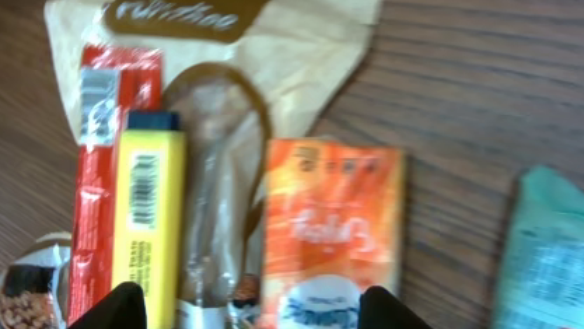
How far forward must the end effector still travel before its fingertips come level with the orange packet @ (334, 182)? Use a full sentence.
Moving straight along its axis, the tool tip reaches the level of the orange packet @ (334, 182) after 0.067 meters.
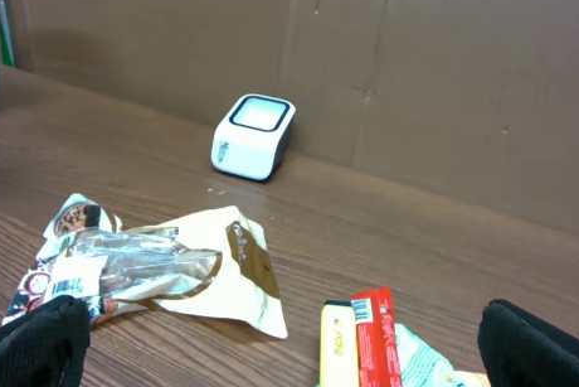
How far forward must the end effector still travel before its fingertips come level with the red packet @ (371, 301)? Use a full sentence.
Moving straight along its axis, the tool tip reaches the level of the red packet @ (371, 301) after 0.182 meters.
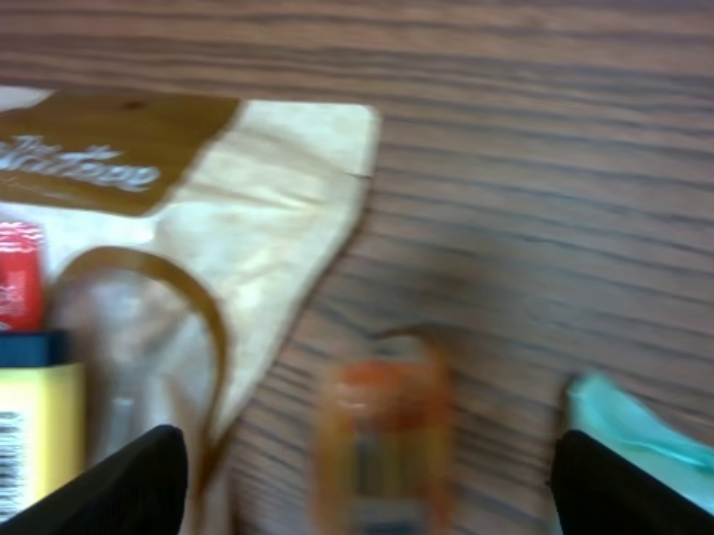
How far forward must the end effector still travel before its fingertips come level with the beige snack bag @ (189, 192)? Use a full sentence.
Moving straight along its axis, the tool tip reaches the level of the beige snack bag @ (189, 192) after 0.049 meters.
